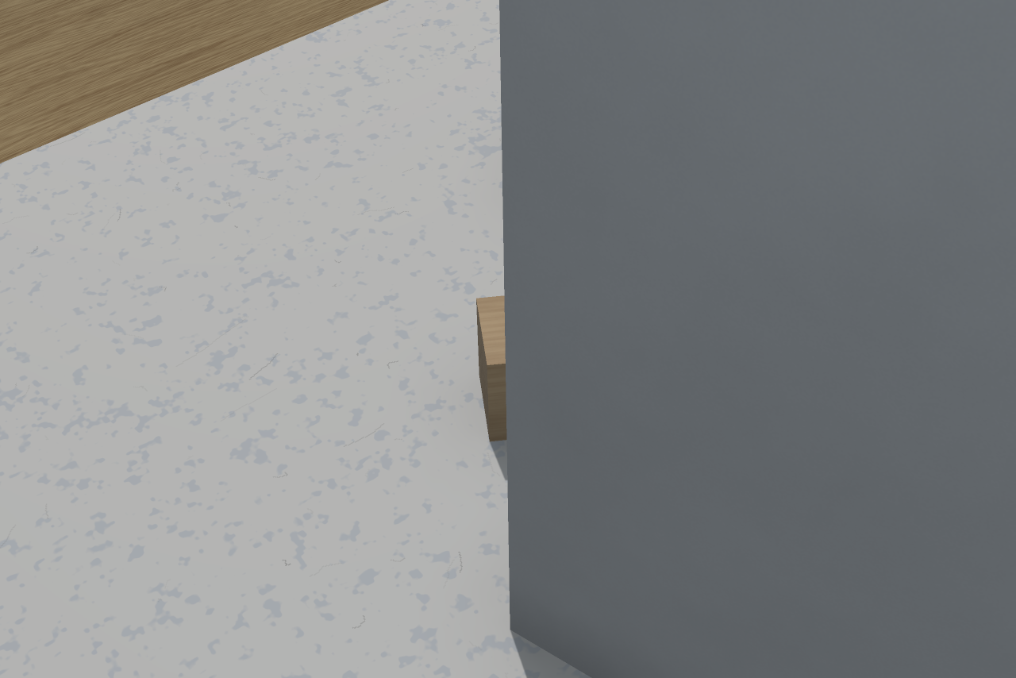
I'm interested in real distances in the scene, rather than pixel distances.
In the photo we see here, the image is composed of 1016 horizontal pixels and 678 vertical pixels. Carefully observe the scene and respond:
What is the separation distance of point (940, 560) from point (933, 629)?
27mm

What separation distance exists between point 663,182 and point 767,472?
8.5 cm

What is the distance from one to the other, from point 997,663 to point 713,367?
103mm

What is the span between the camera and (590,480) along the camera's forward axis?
14.55 inches

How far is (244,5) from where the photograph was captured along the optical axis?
2.296 m

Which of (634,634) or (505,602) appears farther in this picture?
(505,602)

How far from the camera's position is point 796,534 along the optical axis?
0.329 meters

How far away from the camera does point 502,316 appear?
0.507 m

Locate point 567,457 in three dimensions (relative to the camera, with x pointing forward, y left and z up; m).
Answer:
(0.369, -0.017, -0.035)

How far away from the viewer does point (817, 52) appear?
23.9 centimetres

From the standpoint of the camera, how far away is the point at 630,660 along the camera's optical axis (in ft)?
1.377

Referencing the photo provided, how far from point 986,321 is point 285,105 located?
1.660ft

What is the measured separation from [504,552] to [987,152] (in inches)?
11.41

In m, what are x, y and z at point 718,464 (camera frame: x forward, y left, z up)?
(0.330, -0.055, -0.033)

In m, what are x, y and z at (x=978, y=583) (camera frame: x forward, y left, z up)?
(0.301, -0.112, -0.058)

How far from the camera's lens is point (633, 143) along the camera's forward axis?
28.0cm

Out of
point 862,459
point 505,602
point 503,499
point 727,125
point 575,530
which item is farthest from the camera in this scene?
point 503,499

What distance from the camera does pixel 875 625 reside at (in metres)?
0.333

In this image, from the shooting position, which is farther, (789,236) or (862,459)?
(862,459)

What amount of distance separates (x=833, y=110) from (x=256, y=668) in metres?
0.300

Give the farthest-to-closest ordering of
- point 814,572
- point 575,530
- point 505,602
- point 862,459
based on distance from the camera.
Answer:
1. point 505,602
2. point 575,530
3. point 814,572
4. point 862,459

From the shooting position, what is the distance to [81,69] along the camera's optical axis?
2.153 meters
